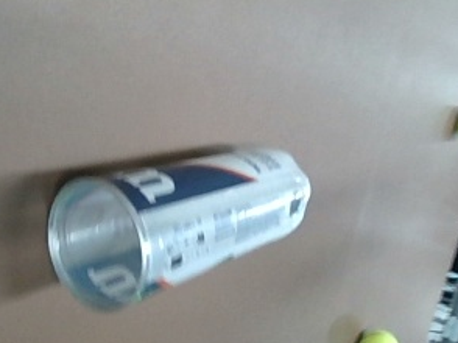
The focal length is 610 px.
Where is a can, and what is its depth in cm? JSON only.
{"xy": [131, 234], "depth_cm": 33.1}
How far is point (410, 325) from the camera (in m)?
1.314
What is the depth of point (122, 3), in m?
0.355
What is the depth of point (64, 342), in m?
0.400
